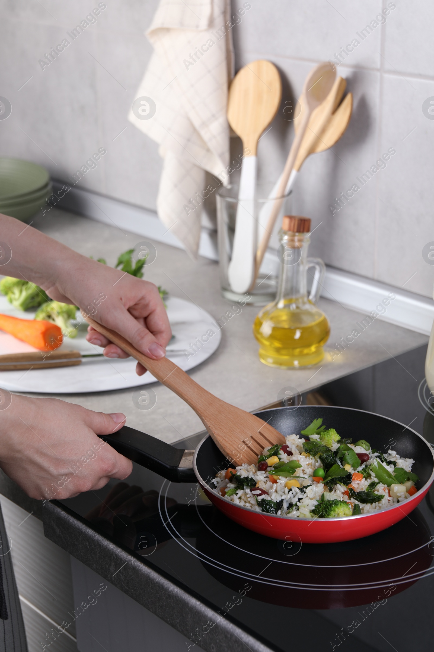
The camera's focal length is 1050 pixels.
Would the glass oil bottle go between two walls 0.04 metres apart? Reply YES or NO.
NO
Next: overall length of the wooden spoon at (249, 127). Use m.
0.32 metres
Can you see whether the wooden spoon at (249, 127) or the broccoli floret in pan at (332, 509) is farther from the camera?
the wooden spoon
